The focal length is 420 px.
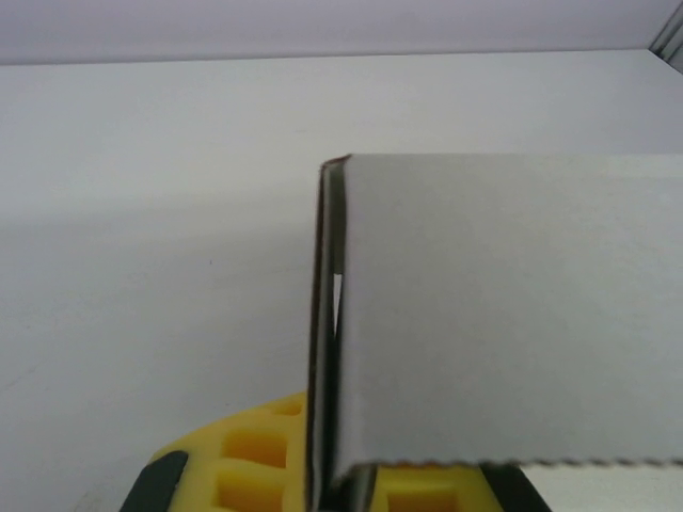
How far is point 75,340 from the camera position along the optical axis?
0.234 m

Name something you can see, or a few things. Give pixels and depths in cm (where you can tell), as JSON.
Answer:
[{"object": "bare table", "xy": [161, 213], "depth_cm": 29.9}, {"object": "paper box", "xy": [502, 309]}]

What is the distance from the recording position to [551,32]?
0.559m

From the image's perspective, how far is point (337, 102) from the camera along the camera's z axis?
0.413 meters

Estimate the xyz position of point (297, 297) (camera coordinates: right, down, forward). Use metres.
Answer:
(-0.027, 0.027, 0.272)

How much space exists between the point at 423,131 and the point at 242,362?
28.1cm

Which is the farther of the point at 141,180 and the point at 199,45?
the point at 199,45

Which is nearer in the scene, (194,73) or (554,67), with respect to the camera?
(194,73)

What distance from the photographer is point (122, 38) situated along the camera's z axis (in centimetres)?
42.2

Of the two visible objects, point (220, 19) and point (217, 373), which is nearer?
point (217, 373)

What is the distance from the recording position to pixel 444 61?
49.6 centimetres

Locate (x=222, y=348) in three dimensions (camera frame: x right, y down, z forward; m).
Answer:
(-0.067, 0.054, 0.243)

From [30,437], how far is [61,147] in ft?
0.729

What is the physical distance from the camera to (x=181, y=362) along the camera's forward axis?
23.5cm

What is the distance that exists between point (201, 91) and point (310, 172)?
14.6cm

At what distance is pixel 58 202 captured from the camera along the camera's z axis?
11.48 inches

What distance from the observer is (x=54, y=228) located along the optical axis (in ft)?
0.913

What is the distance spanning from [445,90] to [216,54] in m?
0.255
